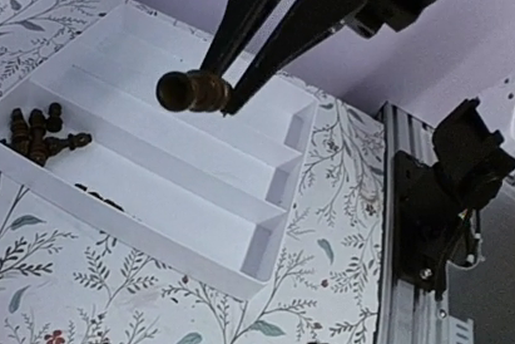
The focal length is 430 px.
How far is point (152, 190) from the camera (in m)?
0.367
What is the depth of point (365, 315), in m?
0.348
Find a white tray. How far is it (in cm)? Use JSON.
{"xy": [204, 185], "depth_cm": 37.0}
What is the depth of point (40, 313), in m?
0.265
